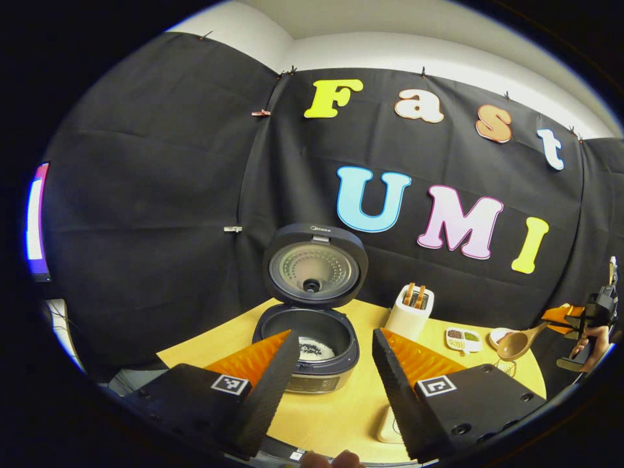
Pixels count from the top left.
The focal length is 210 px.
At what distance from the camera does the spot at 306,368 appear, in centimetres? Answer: Its depth is about 30 cm.
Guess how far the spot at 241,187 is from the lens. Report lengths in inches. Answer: 41 in, roughly.
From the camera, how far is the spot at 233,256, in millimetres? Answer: It's roughly 1074 mm from the lens.
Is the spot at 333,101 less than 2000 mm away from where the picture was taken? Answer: Yes.
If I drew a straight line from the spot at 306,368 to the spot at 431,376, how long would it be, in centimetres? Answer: roughly 31 cm
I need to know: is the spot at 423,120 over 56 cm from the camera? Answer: Yes.
